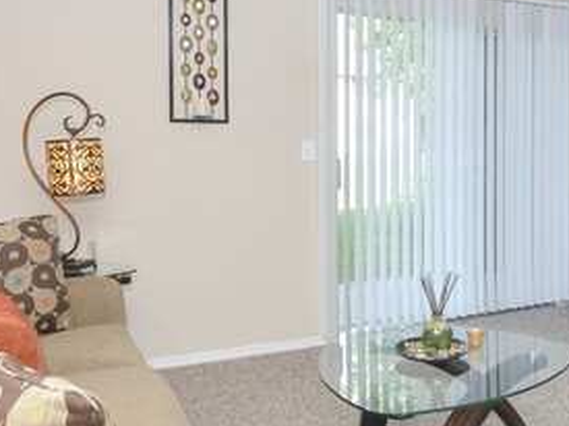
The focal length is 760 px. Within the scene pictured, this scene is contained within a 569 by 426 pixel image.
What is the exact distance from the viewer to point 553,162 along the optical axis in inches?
208

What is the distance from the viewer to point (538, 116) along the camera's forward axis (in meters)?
5.22

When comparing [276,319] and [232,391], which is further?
[276,319]

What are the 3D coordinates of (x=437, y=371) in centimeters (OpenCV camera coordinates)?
(52, 54, 252)

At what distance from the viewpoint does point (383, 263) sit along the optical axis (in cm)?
475

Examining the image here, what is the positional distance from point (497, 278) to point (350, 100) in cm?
165

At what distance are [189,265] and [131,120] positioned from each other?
32.3 inches

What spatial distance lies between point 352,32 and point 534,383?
2841 millimetres

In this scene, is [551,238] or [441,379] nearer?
[441,379]

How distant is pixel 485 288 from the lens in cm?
512

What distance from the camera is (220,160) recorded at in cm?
436

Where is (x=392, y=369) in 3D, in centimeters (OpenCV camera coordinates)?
(37, 53, 257)

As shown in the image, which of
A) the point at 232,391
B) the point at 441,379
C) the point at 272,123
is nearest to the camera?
the point at 441,379

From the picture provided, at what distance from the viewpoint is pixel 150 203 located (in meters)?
4.22

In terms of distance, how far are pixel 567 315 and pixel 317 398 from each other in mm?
2288

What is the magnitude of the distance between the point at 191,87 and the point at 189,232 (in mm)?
778

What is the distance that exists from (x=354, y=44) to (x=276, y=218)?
1153 millimetres

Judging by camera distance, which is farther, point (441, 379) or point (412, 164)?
point (412, 164)

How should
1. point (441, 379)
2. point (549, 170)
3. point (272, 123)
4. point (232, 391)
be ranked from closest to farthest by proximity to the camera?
point (441, 379)
point (232, 391)
point (272, 123)
point (549, 170)

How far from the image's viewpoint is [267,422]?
327 cm

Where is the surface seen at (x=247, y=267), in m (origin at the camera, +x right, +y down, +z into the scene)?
(-0.19, 0.31, 4.44)

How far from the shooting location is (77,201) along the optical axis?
4101mm

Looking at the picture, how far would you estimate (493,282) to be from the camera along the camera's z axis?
5.14 meters
